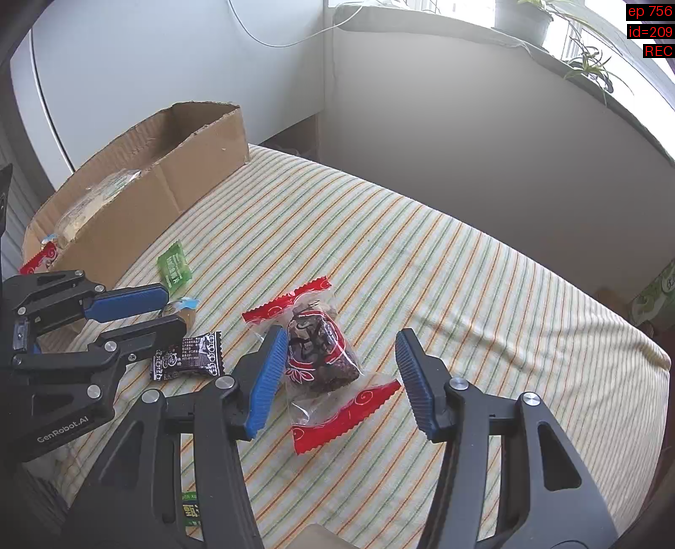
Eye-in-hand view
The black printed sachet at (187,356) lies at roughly 128 millimetres from the camera.
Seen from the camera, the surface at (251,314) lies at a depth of 136 millimetres.
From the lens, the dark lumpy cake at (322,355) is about 113 millimetres away.
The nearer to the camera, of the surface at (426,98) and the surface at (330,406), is the surface at (330,406).
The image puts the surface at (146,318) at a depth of 146 millimetres.
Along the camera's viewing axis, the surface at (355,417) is 103 millimetres out.
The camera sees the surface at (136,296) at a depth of 121 millimetres.
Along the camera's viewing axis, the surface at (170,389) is 121 millimetres out.
